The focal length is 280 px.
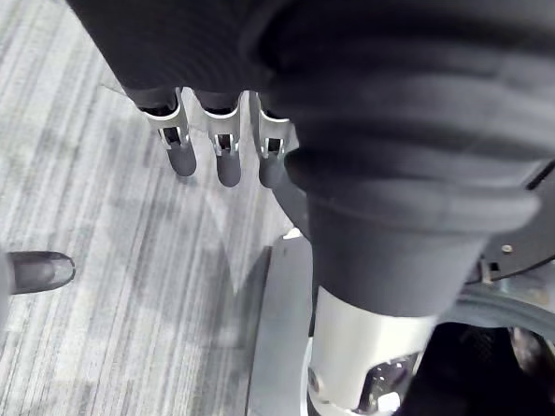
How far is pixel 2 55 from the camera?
489 millimetres

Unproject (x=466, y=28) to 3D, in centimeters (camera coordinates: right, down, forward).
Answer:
(2.8, -2.7, 4.3)

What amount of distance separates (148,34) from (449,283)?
0.298 ft

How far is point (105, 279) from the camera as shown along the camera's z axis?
506 millimetres

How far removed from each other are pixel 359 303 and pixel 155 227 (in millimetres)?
560

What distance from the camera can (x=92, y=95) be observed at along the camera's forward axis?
1.796 feet

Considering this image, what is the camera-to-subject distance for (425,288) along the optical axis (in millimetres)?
61

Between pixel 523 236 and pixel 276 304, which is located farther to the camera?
pixel 276 304

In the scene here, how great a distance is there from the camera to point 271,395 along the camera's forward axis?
59.0 cm

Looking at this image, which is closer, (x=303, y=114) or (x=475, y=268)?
(x=303, y=114)

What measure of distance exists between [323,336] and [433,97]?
0.062m

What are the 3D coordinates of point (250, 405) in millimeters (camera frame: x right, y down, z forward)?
(-57, 427, 593)

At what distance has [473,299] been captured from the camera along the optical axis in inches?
12.17

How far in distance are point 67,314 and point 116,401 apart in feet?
0.567

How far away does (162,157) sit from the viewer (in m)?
0.592

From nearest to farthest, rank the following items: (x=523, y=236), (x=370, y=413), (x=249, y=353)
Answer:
(x=370, y=413) < (x=523, y=236) < (x=249, y=353)

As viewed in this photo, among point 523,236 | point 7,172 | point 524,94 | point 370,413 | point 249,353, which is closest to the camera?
point 524,94

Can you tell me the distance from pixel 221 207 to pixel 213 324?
0.251m

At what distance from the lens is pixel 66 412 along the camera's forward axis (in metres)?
0.447

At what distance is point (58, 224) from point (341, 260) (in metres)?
0.572

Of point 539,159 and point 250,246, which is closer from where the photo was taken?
point 539,159

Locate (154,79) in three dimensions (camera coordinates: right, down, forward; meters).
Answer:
(-0.037, -0.038, 0.088)

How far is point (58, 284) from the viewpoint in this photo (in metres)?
0.472
